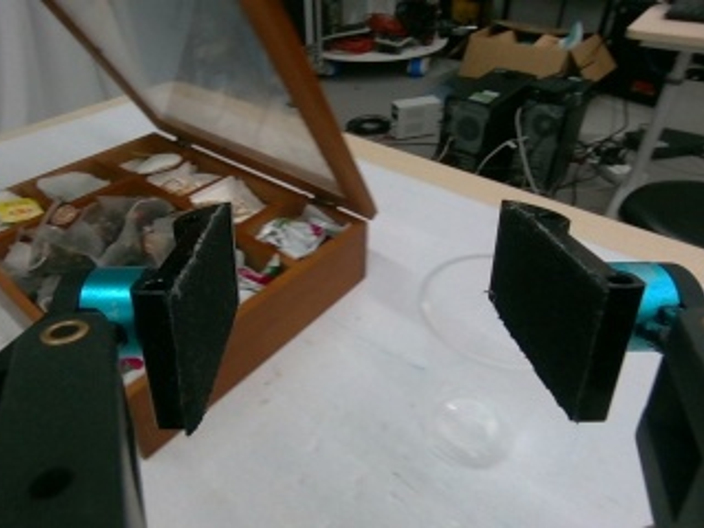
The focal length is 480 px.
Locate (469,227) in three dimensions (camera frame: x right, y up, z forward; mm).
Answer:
(102, 32, 422)

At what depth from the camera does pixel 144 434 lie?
0.24 meters

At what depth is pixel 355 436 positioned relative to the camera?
0.26 m

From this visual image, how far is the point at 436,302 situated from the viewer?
0.763 feet

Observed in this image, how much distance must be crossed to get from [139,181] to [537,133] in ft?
5.10

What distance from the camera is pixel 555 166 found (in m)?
1.72

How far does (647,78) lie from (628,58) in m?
0.14

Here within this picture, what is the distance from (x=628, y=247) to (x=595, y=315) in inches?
15.56

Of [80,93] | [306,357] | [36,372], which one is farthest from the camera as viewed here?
[80,93]

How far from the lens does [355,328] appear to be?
0.33 metres

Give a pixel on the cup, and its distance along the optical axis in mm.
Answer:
[467, 423], 269 mm

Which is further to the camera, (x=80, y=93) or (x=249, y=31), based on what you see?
(x=80, y=93)

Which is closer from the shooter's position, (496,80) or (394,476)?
(394,476)

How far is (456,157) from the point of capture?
1690 mm

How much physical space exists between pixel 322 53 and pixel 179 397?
9.384 feet

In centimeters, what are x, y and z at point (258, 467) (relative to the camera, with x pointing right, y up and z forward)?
(-4.9, -10.7, 24.8)

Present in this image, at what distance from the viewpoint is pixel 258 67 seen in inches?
9.80

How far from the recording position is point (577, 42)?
231.5 centimetres
